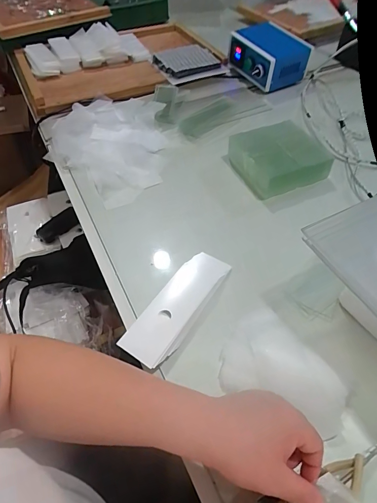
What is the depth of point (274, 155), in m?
0.580
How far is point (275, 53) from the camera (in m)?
0.778
